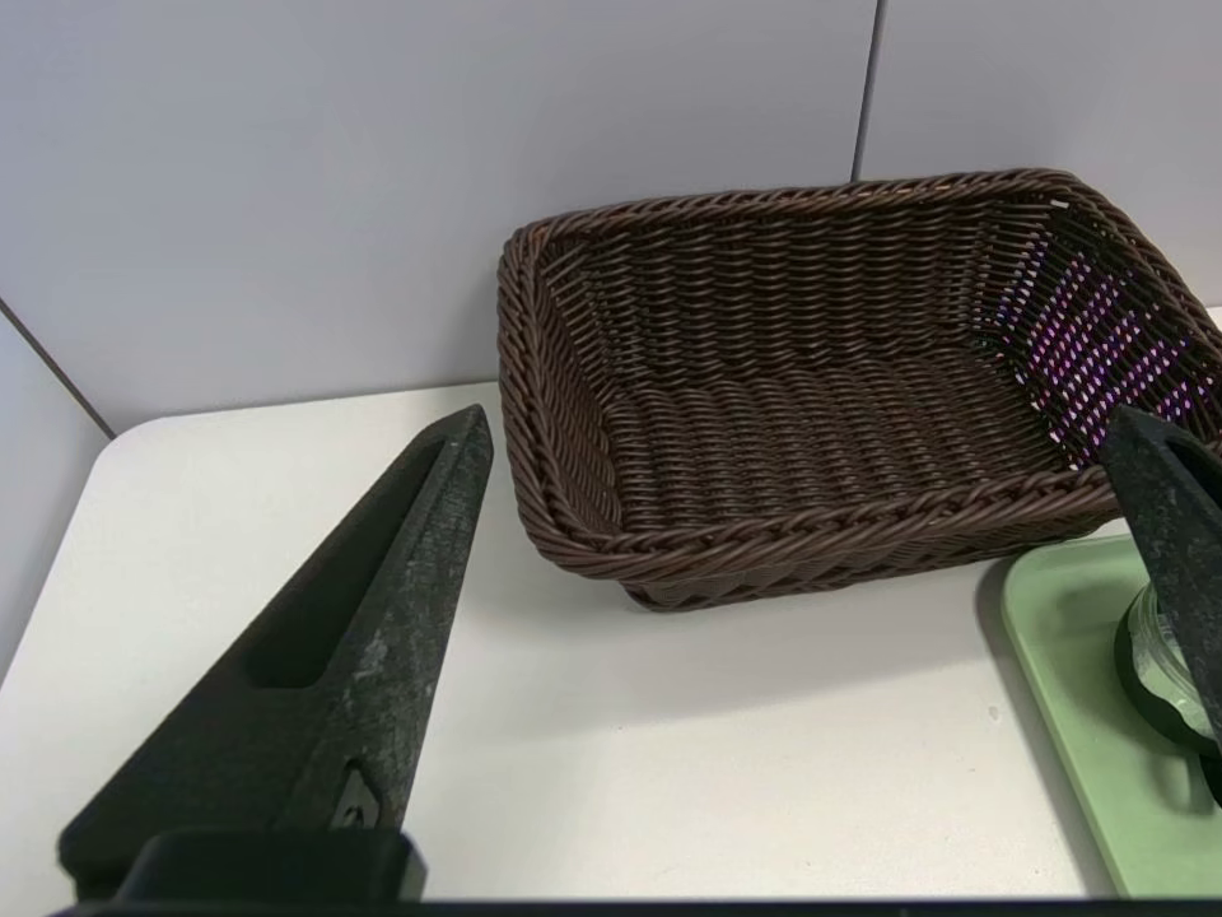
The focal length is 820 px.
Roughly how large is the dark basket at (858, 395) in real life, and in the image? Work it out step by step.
Physical size ≈ 29.9 cm
Edge pixels: (506, 429), (1215, 324)
Apparent size = √((1215 − 506)² + (429 − 324)²) = 717 px
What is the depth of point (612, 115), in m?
0.359
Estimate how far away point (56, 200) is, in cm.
34.5
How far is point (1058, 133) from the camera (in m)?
0.406
